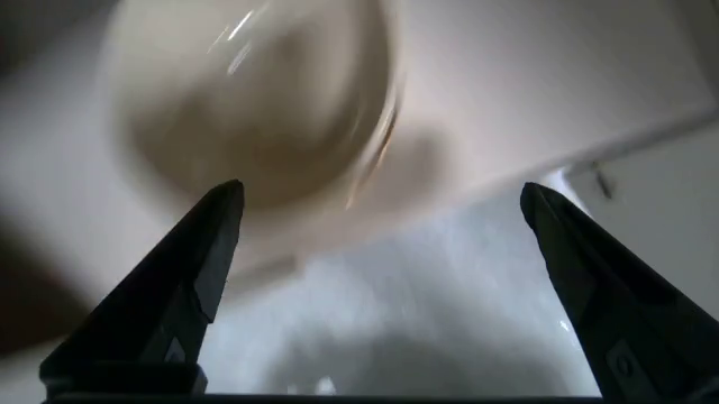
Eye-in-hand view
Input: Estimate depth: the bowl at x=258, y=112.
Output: Looks like 263 millimeters.
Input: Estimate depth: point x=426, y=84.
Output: Looks like 221 millimeters.
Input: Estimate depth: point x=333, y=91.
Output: Looks like 245 millimeters.
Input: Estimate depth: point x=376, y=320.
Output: Looks like 634 millimeters.
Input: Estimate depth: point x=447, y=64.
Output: Looks like 217 millimeters.
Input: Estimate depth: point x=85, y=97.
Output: Looks like 306 millimeters.
